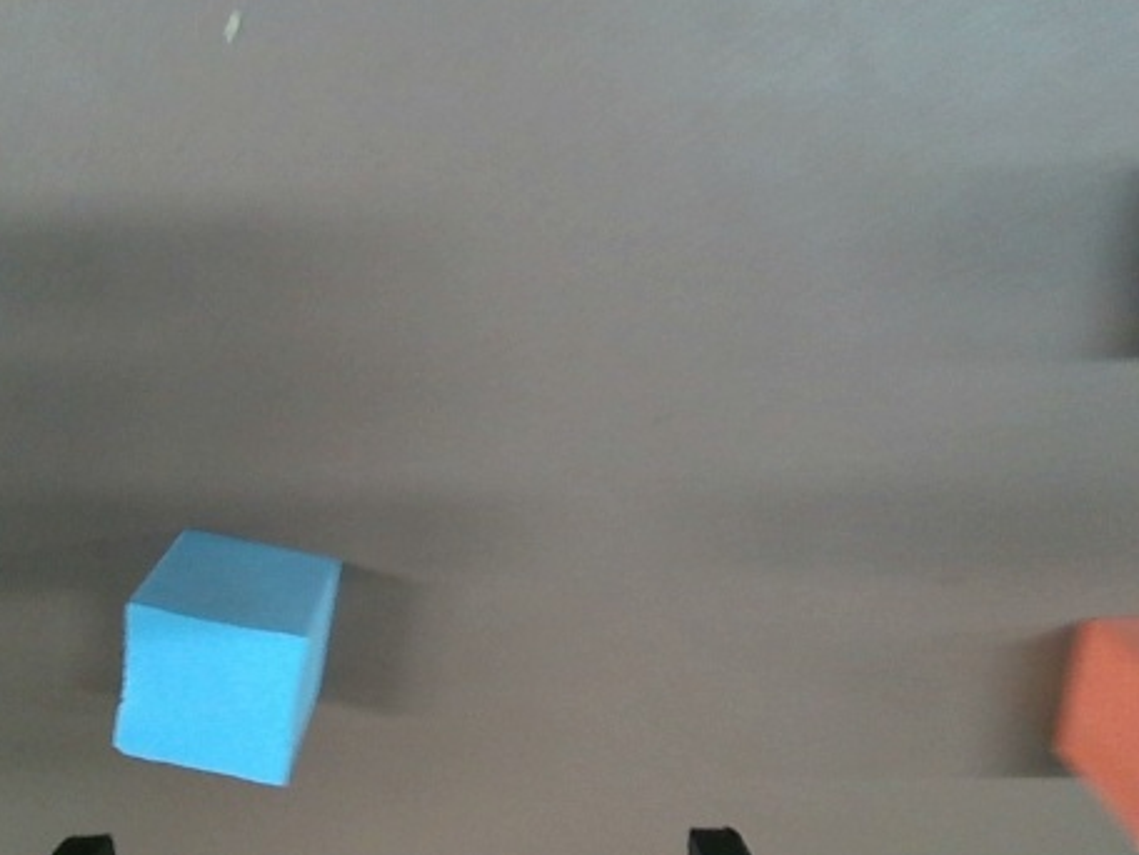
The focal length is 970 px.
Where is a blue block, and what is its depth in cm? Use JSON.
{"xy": [226, 623], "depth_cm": 30.9}
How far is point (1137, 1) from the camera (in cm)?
29.0
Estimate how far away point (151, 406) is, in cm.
35.4
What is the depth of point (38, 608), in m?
0.387
